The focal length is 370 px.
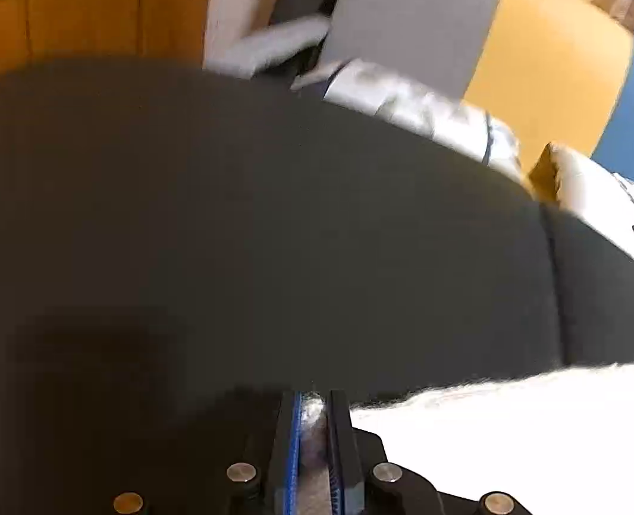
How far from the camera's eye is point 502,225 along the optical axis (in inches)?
11.48

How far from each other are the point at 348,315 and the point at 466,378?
81 mm

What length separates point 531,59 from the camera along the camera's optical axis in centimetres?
65.2

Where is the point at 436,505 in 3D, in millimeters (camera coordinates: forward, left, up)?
(61, -26, -52)

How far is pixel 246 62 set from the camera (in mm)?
550

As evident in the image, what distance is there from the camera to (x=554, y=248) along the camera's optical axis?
0.987ft

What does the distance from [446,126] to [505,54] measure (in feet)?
1.010

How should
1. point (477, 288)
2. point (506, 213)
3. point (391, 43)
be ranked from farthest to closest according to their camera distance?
point (391, 43) > point (506, 213) > point (477, 288)

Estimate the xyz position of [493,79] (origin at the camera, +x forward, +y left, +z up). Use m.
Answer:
(0.711, -0.408, 0.428)

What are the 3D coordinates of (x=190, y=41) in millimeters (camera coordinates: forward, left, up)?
(1115, 455, 808)

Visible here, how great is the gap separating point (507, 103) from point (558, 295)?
65.5 centimetres

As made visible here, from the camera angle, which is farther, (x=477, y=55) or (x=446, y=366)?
(x=477, y=55)

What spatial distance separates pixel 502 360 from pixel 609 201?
0.696 meters

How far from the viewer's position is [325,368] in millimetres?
174

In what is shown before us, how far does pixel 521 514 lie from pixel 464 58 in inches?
34.97

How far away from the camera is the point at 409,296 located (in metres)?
0.218

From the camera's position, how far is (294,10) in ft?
2.653

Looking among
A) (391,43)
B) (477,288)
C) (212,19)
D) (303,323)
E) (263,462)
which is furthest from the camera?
(212,19)

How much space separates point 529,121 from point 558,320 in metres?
0.685

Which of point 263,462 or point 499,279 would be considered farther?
point 499,279

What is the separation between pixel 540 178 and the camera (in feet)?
2.474

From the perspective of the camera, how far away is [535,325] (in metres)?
0.238

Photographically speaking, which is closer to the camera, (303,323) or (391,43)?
(303,323)
